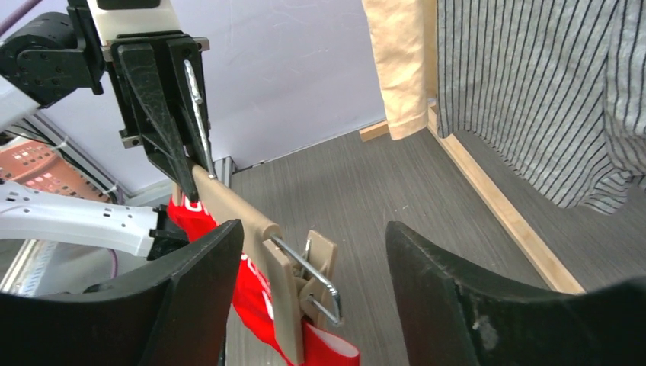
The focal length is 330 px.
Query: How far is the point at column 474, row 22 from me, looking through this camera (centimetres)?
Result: It's 26 centimetres away.
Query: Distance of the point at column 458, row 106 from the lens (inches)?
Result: Estimated at 12 inches.
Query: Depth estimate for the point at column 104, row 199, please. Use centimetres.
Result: About 81 centimetres.
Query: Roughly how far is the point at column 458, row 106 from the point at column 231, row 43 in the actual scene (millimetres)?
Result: Straight line: 483 millimetres.
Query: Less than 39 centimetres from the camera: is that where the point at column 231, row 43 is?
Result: No
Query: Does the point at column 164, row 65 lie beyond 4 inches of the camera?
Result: Yes
